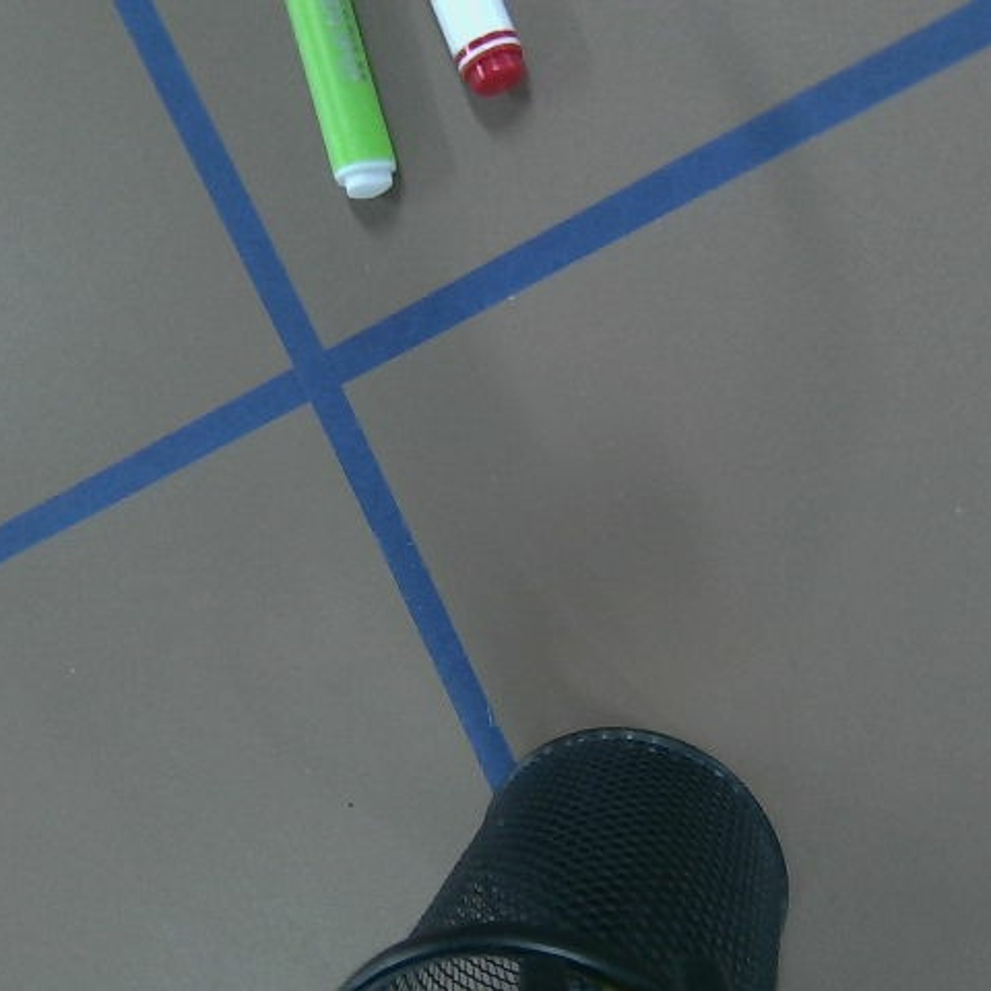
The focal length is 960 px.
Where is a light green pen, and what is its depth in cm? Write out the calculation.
Position in the image: (327, 29)
Edge pixels: (315, 103), (373, 87)
Span in pixels = sqrt((373 - 315)**2 + (103 - 87)**2) = 60 px
Actual span ~ 1.4 cm
Distance from the camera = focal length * actual span / span in pixels = 960 * 1.4 / 60 = 22.4 cm
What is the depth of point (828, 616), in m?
0.234
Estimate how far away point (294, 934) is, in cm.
29.2
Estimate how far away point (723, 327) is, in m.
0.228
